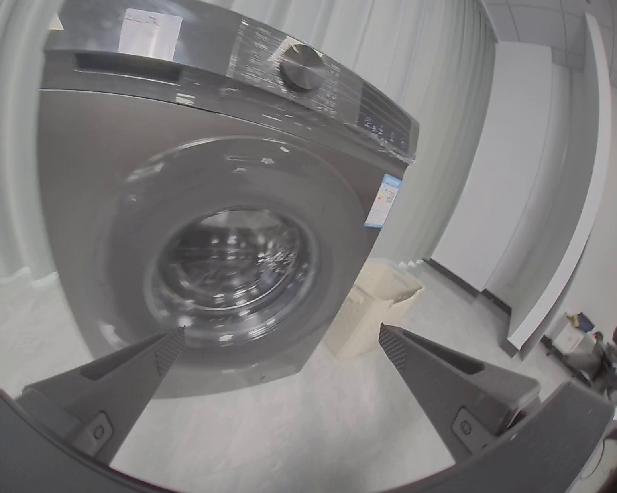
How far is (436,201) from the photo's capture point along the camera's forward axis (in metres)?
1.746

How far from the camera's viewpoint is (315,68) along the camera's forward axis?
0.654 feet

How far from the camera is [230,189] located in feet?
0.828

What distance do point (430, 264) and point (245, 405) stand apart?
8.234ft

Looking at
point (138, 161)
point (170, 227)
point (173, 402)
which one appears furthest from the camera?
point (173, 402)

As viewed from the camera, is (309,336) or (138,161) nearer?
(138,161)

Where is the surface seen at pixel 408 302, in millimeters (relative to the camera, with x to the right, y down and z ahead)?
(428, 243, 858)

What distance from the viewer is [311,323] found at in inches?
20.78

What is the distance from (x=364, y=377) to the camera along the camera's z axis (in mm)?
784

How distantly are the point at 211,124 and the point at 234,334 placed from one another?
400 millimetres

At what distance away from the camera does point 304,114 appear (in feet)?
0.769

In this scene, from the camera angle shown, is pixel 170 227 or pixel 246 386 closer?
pixel 170 227

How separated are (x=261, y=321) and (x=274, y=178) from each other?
0.318 metres

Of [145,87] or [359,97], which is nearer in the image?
[145,87]

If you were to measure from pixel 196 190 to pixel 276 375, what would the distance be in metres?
0.624

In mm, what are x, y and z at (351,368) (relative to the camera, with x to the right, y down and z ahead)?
(188, 504, 810)

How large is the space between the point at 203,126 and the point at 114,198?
0.453ft

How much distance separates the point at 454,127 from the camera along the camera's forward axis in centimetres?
134.9

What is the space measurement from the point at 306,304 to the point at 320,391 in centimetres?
43.6

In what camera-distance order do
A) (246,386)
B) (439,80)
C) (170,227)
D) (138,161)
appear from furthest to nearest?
(439,80) → (246,386) → (170,227) → (138,161)

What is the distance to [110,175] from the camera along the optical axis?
0.160 m

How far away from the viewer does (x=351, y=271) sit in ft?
1.620

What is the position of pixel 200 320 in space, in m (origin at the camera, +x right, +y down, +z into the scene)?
(-0.219, 0.160, 0.391)
